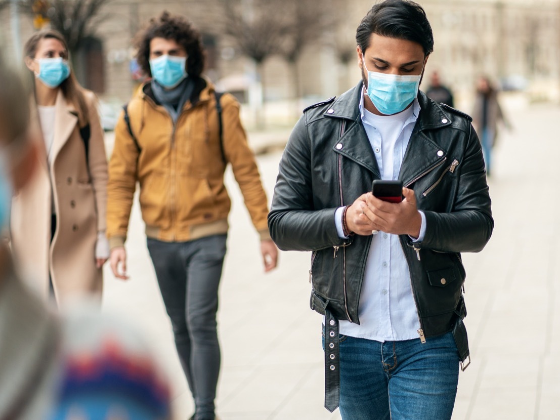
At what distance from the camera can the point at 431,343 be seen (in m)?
2.80

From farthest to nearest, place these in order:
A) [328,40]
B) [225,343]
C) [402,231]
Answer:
[328,40], [225,343], [402,231]

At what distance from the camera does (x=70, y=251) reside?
448 cm

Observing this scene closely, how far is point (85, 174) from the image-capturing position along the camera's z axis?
465 centimetres

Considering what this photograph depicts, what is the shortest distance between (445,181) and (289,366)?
320 cm

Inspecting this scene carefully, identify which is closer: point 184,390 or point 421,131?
point 421,131

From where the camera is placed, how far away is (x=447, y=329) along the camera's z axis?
2816mm

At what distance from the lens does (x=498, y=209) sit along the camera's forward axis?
12.3 meters

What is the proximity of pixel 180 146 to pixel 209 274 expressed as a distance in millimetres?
662

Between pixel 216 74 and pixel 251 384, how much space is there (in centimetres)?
4907

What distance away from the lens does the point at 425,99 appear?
2.91 metres

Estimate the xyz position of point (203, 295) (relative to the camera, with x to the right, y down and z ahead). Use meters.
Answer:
(-0.39, 0.43, 4.52)

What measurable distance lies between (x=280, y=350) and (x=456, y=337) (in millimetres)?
3409

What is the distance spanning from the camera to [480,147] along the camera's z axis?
288 centimetres

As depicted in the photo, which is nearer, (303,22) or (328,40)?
(303,22)

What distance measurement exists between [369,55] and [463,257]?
6.68 meters

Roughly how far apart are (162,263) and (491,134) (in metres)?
12.3

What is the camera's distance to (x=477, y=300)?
726 cm

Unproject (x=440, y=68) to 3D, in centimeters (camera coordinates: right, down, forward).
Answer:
(1382, -1219, 7746)

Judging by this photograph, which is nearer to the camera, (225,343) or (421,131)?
(421,131)

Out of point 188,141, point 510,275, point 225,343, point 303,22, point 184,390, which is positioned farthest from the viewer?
point 303,22

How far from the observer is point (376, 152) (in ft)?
9.30

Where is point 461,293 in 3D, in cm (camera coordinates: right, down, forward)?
(58, 27, 291)
